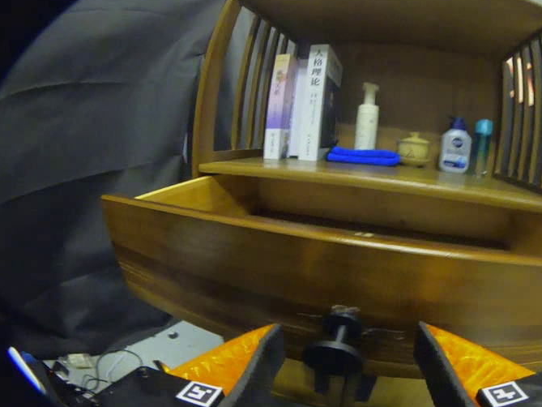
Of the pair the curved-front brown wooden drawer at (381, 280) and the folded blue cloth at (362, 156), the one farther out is the folded blue cloth.
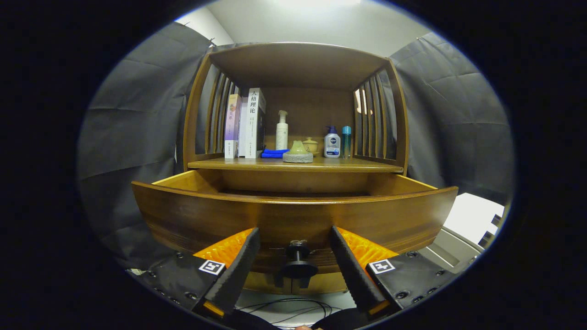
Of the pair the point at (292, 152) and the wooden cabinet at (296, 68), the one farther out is the wooden cabinet at (296, 68).
